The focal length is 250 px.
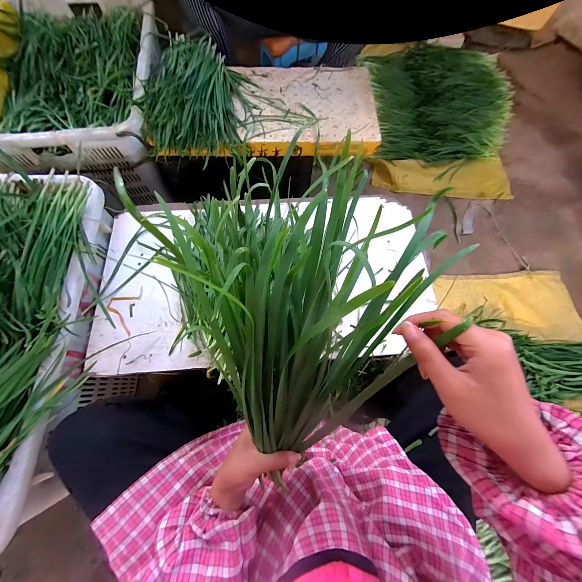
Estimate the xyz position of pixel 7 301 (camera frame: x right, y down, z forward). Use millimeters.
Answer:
(-513, 19, 446)

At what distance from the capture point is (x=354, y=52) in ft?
2.96

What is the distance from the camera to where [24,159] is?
23.70 inches

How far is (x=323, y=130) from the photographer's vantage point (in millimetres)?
669

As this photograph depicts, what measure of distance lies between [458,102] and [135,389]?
4.895ft

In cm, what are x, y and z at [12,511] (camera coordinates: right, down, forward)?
(-38.3, 30.3, 33.9)

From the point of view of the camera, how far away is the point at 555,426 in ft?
0.59

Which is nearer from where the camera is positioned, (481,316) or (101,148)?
(101,148)

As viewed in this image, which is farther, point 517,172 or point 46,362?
point 517,172

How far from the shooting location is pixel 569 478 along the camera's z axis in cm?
15.3

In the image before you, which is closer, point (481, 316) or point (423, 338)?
point (423, 338)

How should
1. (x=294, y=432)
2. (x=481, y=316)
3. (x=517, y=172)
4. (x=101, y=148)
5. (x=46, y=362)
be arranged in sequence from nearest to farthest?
(x=294, y=432) < (x=46, y=362) < (x=101, y=148) < (x=481, y=316) < (x=517, y=172)

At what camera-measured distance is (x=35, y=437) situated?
36.9 centimetres

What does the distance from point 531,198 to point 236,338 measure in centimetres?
127.8

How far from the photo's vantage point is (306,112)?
2.295ft

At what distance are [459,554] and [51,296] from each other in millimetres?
687

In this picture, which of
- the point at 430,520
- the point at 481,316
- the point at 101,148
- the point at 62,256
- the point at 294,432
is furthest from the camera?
the point at 481,316

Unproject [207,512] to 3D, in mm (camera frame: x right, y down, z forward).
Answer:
(-93, 247, 275)

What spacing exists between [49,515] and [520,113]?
2.15m

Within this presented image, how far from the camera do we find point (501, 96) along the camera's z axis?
95.9cm

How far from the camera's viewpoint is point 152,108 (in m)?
0.63

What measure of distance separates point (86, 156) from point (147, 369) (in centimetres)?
58.1

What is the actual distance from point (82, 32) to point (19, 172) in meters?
0.67
